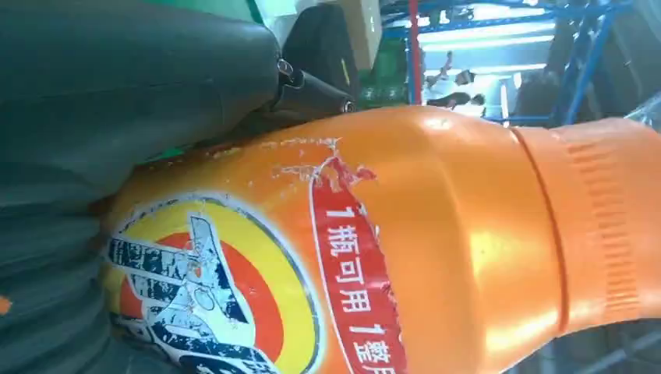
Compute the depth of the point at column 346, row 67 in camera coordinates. 76.9 cm
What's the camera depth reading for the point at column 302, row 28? 67.2 cm
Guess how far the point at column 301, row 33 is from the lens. 66.9 cm
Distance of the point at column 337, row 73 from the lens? 71.5 cm
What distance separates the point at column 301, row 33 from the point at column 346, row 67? 14.1 cm
